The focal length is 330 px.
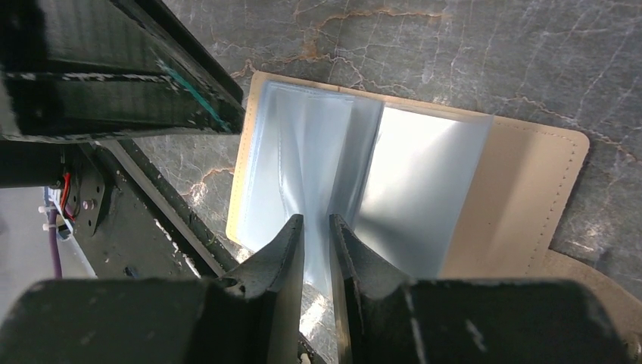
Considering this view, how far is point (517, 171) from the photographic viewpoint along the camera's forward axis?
12.1cm

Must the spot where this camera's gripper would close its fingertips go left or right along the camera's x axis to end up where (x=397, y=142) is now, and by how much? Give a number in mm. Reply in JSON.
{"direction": "right", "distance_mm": 35}

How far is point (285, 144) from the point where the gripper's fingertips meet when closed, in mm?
50

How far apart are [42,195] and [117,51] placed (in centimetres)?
41.2

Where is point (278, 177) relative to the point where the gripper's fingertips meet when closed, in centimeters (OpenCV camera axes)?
(-2.2, -2.0, 3.2)

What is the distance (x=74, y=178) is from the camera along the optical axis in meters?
0.33

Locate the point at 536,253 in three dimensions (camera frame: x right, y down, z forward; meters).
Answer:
(0.079, 0.026, 0.119)

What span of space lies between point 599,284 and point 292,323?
0.10 meters

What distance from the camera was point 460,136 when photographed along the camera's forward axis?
5.13 inches

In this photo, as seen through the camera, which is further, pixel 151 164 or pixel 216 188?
pixel 151 164

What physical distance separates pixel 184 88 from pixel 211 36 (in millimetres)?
103

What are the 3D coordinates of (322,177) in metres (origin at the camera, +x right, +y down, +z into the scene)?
(0.002, -0.003, 0.161)

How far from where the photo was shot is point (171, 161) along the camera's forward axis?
24.9 centimetres

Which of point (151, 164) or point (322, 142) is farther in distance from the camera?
point (151, 164)

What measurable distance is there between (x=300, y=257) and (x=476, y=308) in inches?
3.42

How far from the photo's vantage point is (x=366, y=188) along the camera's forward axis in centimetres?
15.0

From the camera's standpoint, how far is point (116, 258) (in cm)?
29.7

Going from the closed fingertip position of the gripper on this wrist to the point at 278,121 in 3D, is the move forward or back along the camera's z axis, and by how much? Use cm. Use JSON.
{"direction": "forward", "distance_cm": 3.1}

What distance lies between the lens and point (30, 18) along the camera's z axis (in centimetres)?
10.6

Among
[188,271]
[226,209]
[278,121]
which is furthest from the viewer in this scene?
[188,271]

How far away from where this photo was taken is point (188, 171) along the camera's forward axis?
0.776 feet

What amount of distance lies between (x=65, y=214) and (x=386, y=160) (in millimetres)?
364

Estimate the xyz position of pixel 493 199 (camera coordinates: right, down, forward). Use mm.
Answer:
(67, 6, 126)

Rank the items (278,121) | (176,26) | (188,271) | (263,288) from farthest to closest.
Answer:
(188,271)
(278,121)
(176,26)
(263,288)

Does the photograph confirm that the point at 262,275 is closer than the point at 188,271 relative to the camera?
Yes

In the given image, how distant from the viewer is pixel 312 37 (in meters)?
0.17

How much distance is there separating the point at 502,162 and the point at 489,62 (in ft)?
0.13
